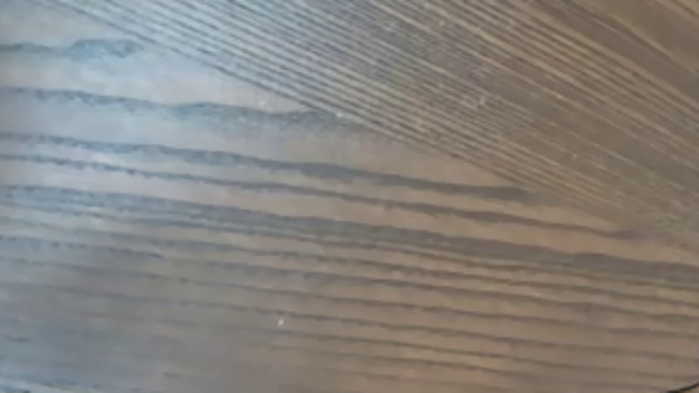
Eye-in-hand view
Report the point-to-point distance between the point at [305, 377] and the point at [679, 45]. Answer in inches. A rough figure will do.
10
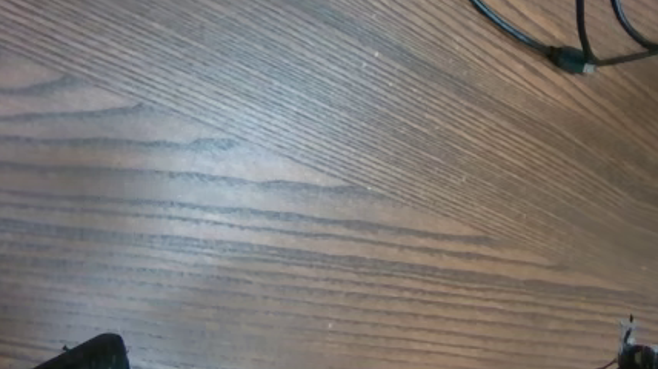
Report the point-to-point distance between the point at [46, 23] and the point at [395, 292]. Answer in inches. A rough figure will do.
9
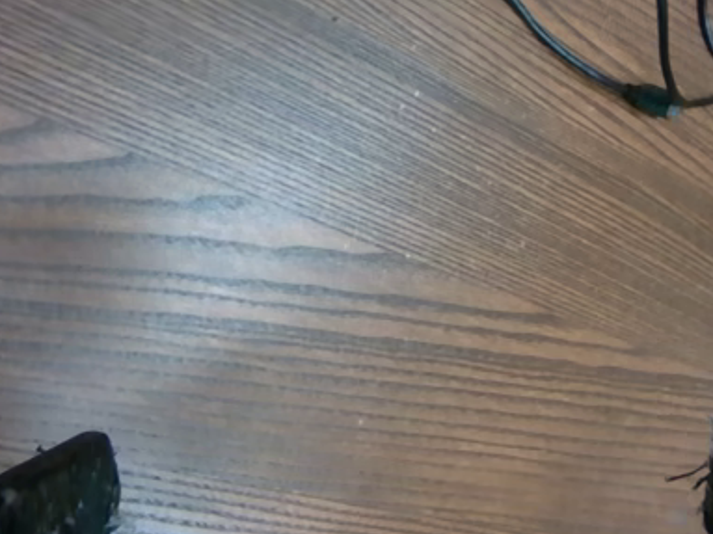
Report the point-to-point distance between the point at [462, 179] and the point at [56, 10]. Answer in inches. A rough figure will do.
7
